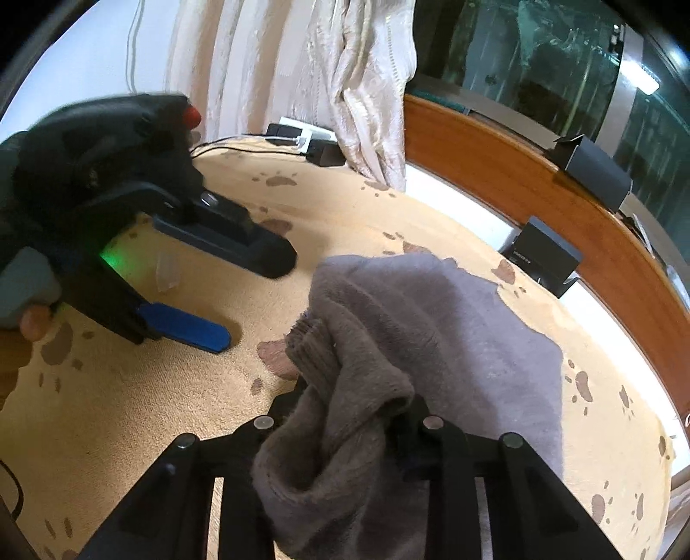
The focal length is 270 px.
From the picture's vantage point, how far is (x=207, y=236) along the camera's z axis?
0.07m

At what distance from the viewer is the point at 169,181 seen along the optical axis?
0.190 ft

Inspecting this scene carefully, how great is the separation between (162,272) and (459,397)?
0.781 ft

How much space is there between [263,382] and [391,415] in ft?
0.32

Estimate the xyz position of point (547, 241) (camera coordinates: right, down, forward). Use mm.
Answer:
(262, -81, 274)

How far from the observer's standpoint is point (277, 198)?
30.0 cm

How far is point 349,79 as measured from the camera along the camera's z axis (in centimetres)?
30.2

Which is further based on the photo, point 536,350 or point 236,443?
point 536,350

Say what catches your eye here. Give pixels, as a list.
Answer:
- grey garment (431, 328)

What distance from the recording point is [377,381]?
8.1 cm

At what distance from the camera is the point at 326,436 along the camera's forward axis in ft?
0.25

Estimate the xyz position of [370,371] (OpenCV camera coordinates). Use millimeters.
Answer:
(7, 23, 85)

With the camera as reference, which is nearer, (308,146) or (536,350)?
(536,350)

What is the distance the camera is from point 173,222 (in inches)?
2.68

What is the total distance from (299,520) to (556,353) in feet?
0.82

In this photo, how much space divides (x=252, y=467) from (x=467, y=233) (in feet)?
1.24

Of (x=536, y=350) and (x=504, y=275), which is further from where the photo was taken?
(x=504, y=275)

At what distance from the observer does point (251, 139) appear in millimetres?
444
